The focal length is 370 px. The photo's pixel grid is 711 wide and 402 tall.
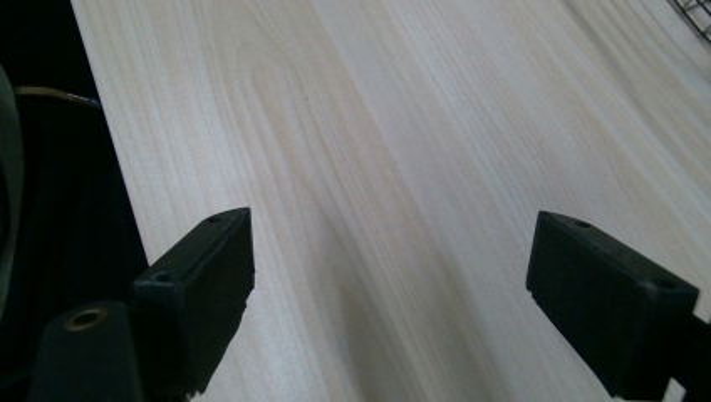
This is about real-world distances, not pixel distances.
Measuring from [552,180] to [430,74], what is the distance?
0.065 metres

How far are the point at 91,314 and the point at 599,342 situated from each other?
9.3cm

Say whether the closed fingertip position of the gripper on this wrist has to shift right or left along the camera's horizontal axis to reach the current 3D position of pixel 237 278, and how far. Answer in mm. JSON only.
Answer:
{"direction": "left", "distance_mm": 36}

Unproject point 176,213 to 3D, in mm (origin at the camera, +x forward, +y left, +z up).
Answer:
(148, 73, -5)

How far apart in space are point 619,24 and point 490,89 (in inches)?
2.48

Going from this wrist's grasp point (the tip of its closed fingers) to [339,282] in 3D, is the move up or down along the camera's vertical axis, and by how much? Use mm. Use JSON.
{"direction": "down", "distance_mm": 24}

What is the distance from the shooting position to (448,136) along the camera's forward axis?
14.8 cm

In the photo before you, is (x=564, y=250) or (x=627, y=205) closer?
(x=564, y=250)

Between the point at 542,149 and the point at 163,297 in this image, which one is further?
the point at 542,149

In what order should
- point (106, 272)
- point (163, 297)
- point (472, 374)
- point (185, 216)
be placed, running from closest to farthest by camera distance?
point (163, 297), point (472, 374), point (185, 216), point (106, 272)

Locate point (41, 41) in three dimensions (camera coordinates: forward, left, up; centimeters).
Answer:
(29.5, 25.6, 13.0)

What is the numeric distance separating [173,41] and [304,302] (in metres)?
0.134

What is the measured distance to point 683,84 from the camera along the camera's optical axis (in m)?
0.145

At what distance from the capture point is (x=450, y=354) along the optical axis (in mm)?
129

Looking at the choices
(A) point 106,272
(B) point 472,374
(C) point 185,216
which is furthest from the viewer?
(A) point 106,272

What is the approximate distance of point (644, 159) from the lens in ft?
0.457

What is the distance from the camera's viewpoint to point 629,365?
0.211ft

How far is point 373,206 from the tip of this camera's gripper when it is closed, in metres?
0.031

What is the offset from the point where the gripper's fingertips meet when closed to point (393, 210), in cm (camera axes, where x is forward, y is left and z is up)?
(3.0, -0.6, 0.3)

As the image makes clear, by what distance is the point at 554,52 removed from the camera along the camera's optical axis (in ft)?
0.501

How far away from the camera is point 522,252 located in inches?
5.31

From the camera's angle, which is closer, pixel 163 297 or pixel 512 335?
pixel 163 297

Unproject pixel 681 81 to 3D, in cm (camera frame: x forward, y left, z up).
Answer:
(14.5, -13.1, 4.8)

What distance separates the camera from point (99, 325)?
57 millimetres

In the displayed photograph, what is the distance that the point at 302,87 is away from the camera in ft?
0.517

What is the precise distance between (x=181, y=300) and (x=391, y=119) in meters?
0.112
